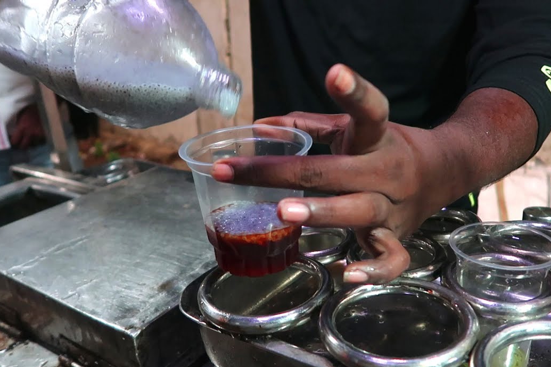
the steel bowl rim at pixel 399,364 distance from lens (millimetres) ... 309
the transparent plastic cup at pixel 504,276 distance from lens (millimetres) ... 370
